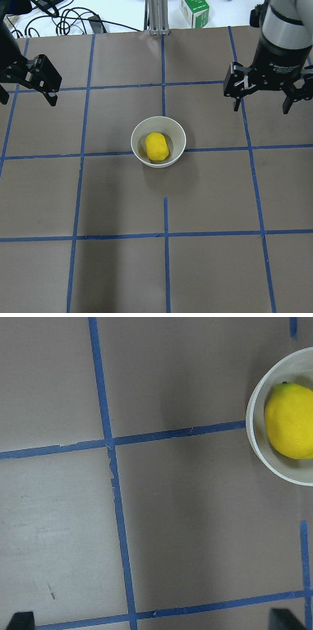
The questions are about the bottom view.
Tell me how much farther the gripper must advance to line up with the lemon seen at x=297, y=422. (in mm) Answer in a sentence.
Answer:
The forward distance from the fingertips along the gripper's axis to the lemon seen at x=297, y=422 is 279mm.
To line the hand up with the lemon seen at x=297, y=422, how far left or right, and how far up or down in mm? Answer in a sentence.
Answer:
You point straight at the lemon seen at x=297, y=422 after moving 184mm to the right and 92mm up.
